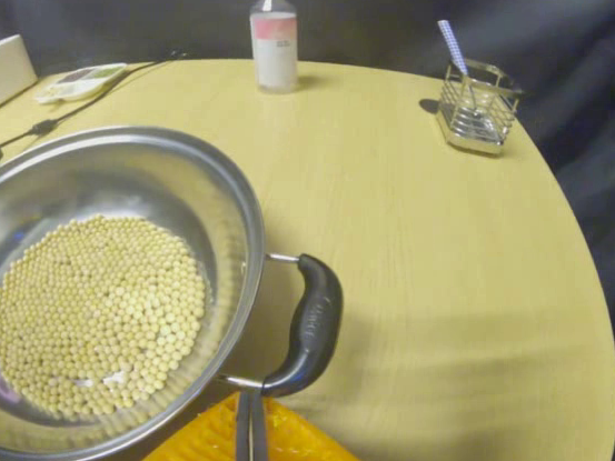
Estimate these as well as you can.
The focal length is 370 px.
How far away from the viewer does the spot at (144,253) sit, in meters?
0.249 m
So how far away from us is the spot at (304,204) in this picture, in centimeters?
31.5 cm
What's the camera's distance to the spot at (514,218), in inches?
12.6 in
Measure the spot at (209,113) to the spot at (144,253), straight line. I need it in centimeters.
27.0 cm
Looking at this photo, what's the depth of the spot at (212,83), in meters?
0.516 m
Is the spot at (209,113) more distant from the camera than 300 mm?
yes
